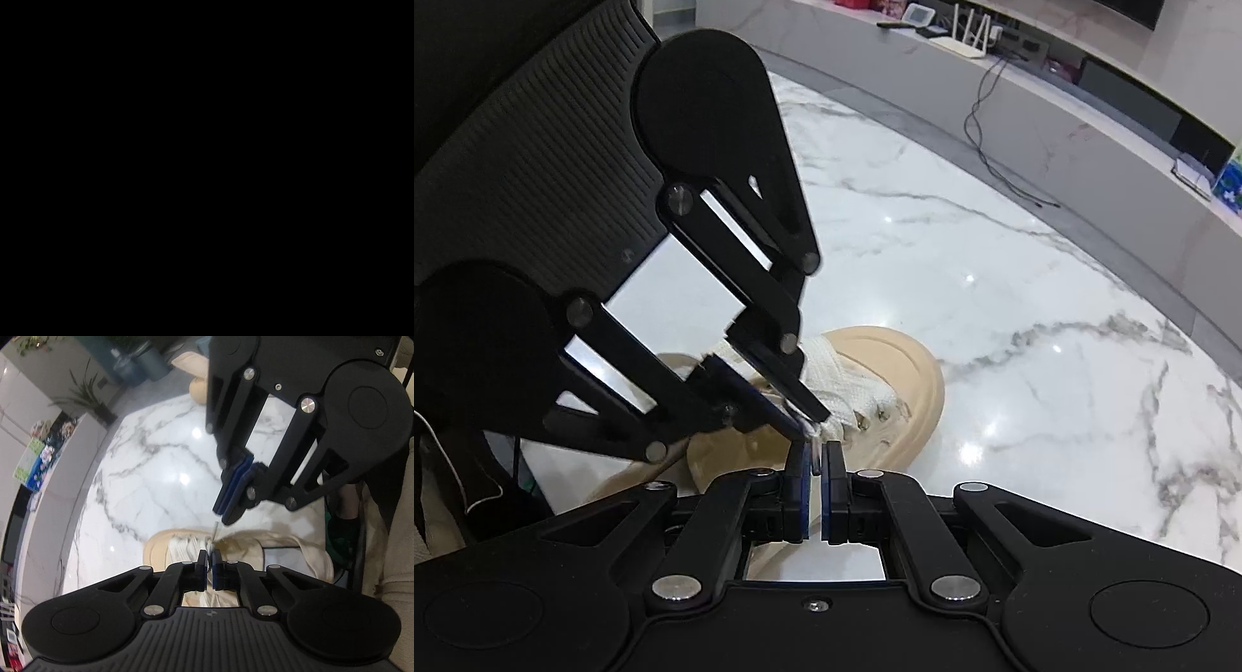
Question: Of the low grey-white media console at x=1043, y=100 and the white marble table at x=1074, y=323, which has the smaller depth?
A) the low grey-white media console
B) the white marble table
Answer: B

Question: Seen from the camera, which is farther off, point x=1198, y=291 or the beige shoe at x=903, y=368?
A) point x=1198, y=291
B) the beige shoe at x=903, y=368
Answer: A

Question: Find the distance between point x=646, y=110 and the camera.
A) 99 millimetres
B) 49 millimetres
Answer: A

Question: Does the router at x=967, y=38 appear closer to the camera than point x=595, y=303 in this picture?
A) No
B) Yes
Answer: A

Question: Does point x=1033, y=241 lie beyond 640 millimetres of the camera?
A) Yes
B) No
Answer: B

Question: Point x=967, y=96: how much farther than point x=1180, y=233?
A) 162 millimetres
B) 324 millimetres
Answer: B

